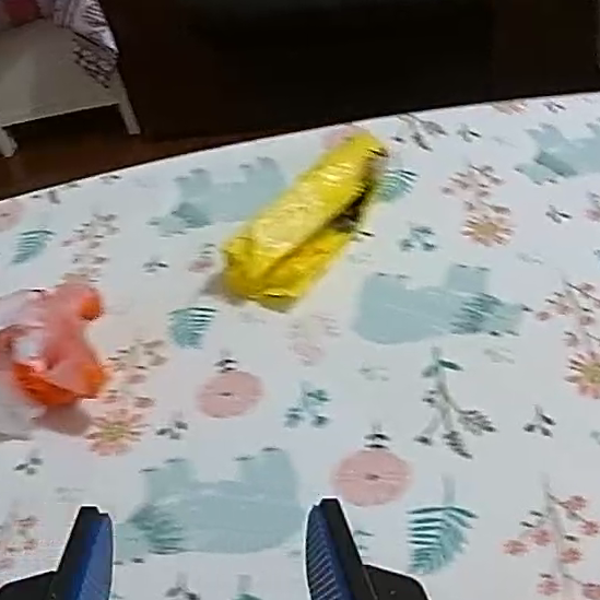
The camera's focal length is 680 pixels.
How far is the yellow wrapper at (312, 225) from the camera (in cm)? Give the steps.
Real size ~ 3.5 cm
Edge pixels: (281, 193), (340, 255)
Size in pixels = sqrt((340 - 281)**2 + (255 - 193)**2) = 86 px
Distance = focal length * real size / size in pixels = 680 * 3.5 / 86 = 27.7 cm
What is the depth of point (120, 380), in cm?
26.2
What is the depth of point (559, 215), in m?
0.255
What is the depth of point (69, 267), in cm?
32.0
